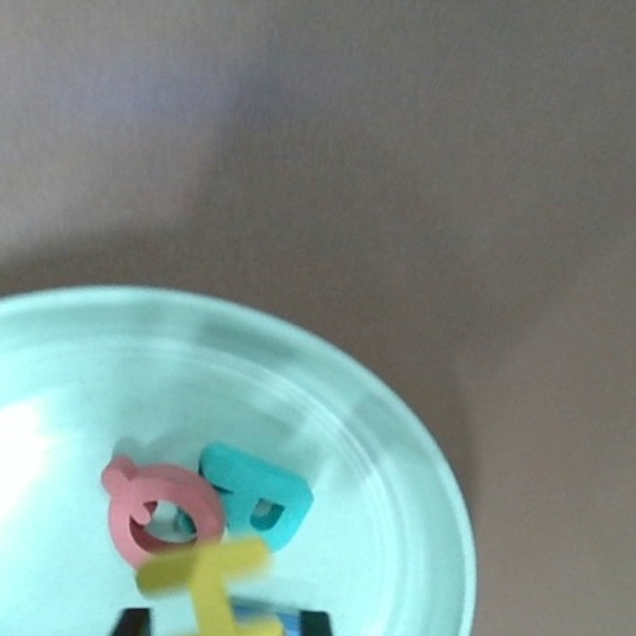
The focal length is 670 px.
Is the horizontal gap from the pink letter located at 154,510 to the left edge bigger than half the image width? no
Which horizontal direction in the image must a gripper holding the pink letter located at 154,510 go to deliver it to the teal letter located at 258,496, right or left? right
